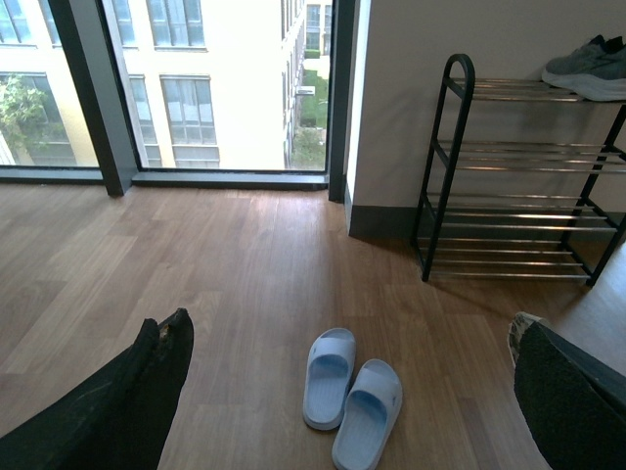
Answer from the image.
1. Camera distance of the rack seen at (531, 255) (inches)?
Maybe 42.5 in.
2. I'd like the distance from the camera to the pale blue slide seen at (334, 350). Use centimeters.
The camera is 74.7 cm from the pale blue slide seen at (334, 350).
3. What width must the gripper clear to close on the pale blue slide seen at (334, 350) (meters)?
That'd be about 0.081 m.
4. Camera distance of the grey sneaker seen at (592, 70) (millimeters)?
It's 746 mm away.
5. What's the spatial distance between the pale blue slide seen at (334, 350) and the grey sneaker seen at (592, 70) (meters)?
Approximately 0.733 m.
